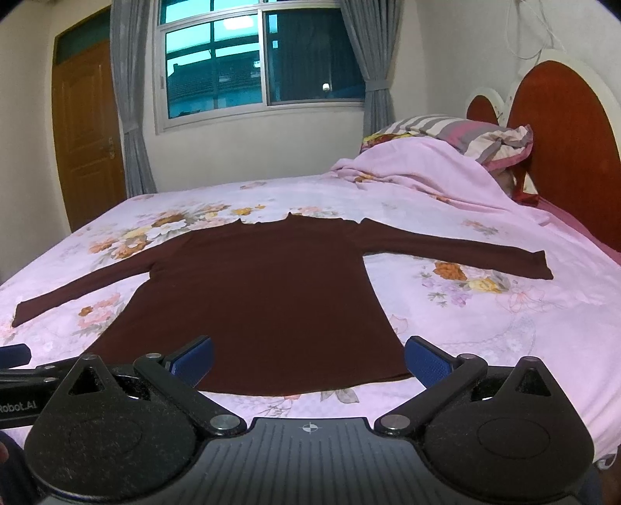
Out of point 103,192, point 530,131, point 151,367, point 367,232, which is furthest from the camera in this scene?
point 103,192

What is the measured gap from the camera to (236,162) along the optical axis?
1970 mm

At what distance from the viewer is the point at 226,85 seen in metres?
1.78

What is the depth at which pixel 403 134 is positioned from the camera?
1070mm

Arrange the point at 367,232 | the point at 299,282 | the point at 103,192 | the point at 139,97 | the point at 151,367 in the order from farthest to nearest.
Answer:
1. the point at 103,192
2. the point at 139,97
3. the point at 367,232
4. the point at 299,282
5. the point at 151,367

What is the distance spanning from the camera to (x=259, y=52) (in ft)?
5.51

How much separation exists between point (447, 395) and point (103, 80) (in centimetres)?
272.1

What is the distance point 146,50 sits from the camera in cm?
147.3

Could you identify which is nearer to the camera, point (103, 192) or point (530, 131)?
point (530, 131)

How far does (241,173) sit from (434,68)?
1.63 meters

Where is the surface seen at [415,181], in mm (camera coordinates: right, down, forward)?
(345, -286, 879)

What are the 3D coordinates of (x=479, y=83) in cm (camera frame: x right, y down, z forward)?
(88.4, -97.0, 108.9)

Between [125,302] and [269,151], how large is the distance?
1788 mm

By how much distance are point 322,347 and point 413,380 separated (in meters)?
0.11

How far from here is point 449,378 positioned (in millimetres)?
73

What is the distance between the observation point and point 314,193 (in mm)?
994

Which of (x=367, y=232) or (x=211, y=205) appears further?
(x=211, y=205)

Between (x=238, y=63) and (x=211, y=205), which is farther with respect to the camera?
(x=238, y=63)

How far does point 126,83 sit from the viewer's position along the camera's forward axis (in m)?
1.45

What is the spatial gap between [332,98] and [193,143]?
1082mm

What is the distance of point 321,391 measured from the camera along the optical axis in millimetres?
268

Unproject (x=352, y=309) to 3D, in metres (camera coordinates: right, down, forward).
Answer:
(0.055, 0.055, 0.382)

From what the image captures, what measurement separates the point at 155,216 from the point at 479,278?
41.16 inches
